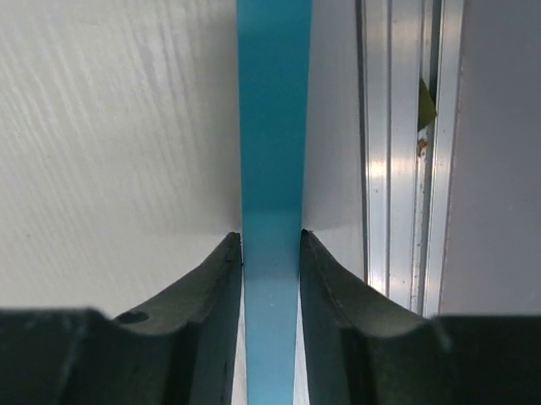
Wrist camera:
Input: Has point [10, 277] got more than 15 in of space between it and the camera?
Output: No.
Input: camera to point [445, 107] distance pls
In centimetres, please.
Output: 15 cm.
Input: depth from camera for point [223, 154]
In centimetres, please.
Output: 15 cm.
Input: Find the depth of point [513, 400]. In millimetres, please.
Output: 28 mm.
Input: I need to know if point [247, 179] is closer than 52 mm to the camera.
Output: No.
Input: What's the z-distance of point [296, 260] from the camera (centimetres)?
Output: 14 cm.
